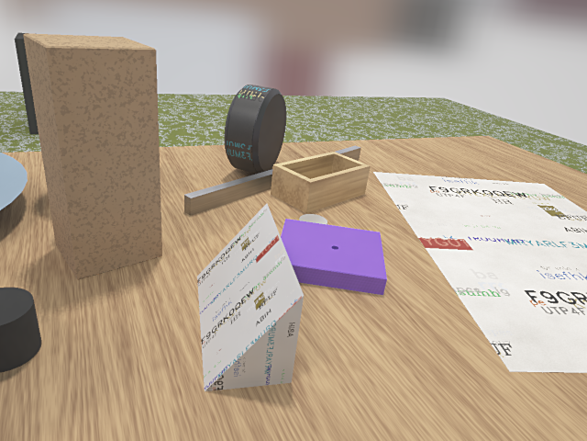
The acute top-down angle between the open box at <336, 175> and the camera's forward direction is 43 degrees.
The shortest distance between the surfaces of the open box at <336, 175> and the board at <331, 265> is 4.1 cm.
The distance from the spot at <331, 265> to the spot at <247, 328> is 9.6 cm.
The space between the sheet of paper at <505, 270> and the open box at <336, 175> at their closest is 2.5 cm.
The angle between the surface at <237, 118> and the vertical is 26 degrees.
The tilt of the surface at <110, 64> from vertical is 0 degrees.
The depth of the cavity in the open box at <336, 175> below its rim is 2.4 cm.
